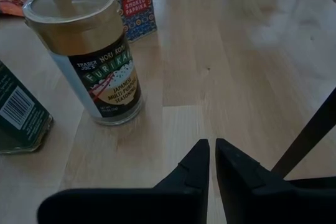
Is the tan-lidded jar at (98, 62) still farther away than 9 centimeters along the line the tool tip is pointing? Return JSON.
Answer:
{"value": false}
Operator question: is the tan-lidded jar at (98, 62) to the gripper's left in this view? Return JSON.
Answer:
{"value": true}
